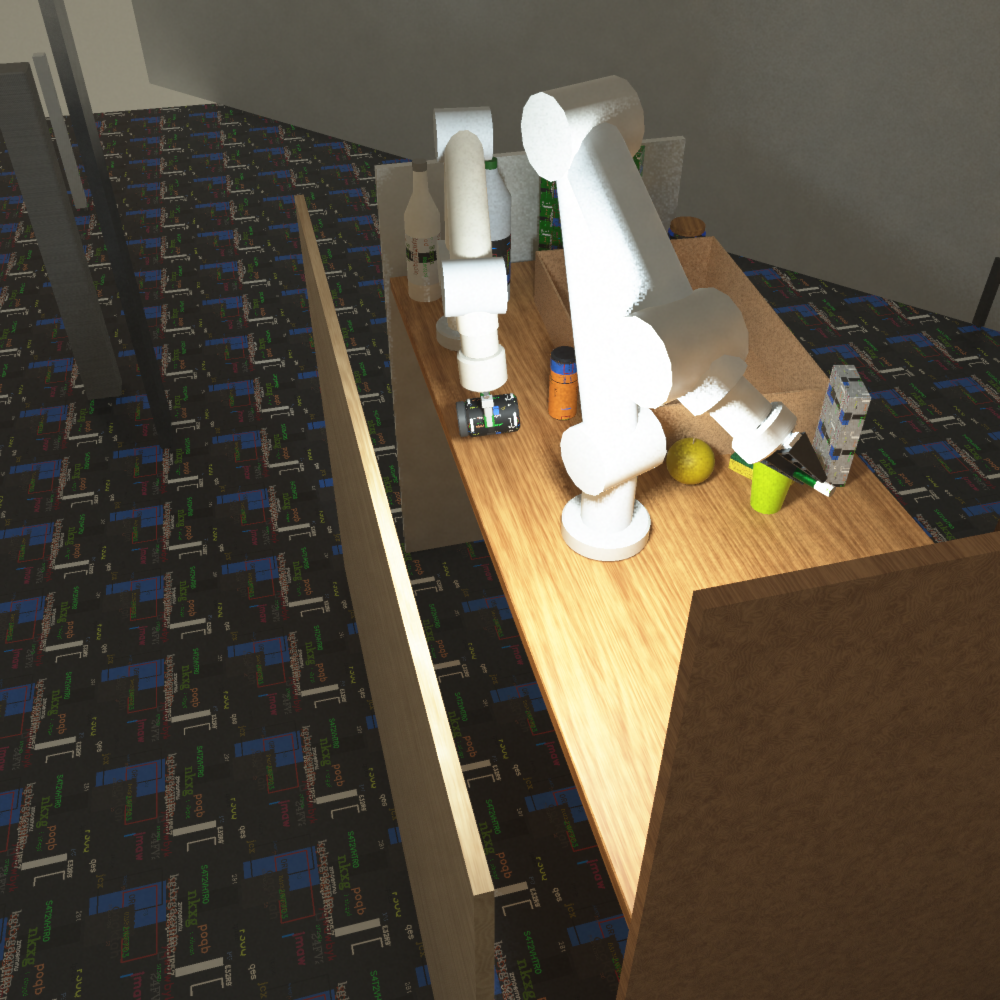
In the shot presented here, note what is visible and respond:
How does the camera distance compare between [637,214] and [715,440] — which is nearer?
[637,214]

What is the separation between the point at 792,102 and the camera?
379.6 centimetres

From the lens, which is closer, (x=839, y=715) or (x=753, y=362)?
(x=839, y=715)

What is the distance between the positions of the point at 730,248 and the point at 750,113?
0.576 m

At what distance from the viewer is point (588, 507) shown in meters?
1.534

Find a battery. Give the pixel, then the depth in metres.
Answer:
(814, 483), 1.154 metres

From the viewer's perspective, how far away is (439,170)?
7.044 feet

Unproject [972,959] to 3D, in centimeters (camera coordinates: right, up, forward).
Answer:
(67.1, -65.2, 139.8)

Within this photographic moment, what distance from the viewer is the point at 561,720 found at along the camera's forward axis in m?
1.317

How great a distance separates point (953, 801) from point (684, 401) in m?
0.518

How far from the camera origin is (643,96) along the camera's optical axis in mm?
4142

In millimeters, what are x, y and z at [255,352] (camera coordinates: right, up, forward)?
(-909, 548, 3662)

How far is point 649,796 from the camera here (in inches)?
48.41

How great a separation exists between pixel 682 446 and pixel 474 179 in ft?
1.850

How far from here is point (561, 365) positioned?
69.02 inches

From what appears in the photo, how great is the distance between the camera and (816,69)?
144.89 inches

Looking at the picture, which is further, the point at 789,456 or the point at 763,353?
the point at 763,353

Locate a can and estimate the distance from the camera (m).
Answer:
(563, 384), 1.778 m

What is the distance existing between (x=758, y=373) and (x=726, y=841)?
1.181m
